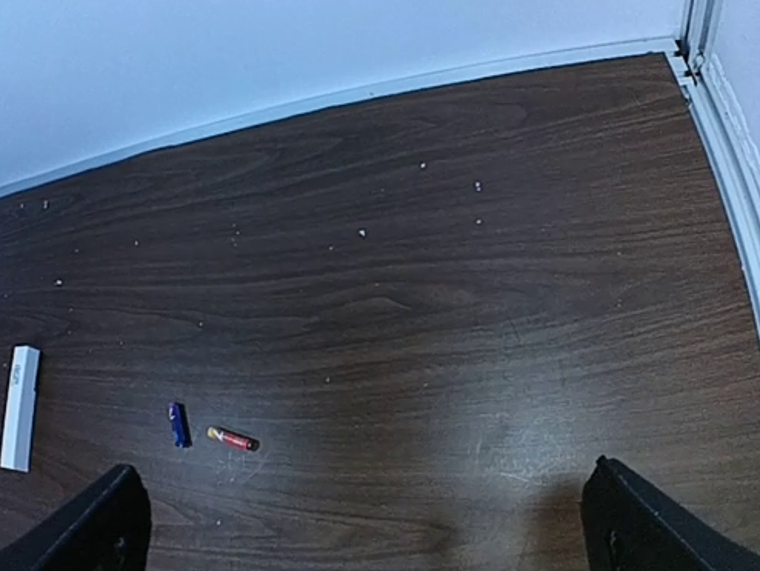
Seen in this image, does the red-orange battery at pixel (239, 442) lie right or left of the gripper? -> left
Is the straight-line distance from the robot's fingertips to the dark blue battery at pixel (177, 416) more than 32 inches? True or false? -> False.
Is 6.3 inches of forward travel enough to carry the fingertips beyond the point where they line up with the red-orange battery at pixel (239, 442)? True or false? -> False.
